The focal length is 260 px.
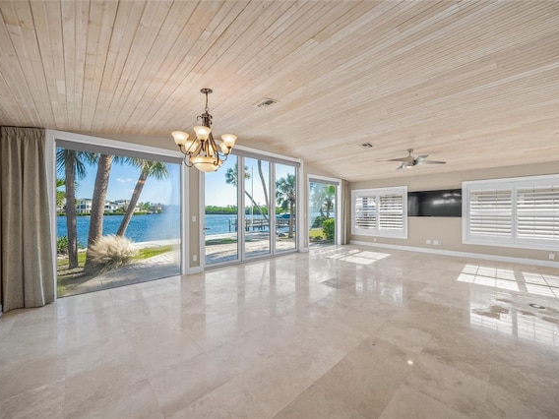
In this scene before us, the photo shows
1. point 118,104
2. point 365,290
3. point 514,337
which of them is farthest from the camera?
point 365,290

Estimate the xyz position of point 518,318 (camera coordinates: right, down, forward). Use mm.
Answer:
(2939, 1336, 3084)

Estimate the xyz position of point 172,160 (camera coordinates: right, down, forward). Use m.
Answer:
(-2.10, -0.96, 5.12)

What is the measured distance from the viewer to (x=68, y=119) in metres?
3.56

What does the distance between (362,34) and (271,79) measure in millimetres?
1102

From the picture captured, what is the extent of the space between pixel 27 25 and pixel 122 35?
545mm

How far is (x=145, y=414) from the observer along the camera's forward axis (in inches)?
68.6

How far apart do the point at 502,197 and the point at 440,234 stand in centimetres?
174

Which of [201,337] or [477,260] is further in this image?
[477,260]

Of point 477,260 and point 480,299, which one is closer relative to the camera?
point 480,299

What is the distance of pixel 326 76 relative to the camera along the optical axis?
2.92 metres

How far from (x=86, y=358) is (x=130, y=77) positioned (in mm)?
2719

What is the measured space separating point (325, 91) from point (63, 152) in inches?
165

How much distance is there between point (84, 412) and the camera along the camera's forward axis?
1.77m

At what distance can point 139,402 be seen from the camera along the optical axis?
1.85 m

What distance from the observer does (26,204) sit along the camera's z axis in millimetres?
3574

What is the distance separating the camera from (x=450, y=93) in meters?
3.31

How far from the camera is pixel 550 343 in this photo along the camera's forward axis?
8.21 feet

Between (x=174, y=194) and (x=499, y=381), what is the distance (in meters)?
5.40

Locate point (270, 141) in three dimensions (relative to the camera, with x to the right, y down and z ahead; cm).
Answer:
(-21, -162, 608)

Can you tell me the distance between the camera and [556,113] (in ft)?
12.0

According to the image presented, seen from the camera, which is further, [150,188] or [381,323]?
[150,188]

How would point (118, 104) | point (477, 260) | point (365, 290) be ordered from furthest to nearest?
point (477, 260) → point (365, 290) → point (118, 104)
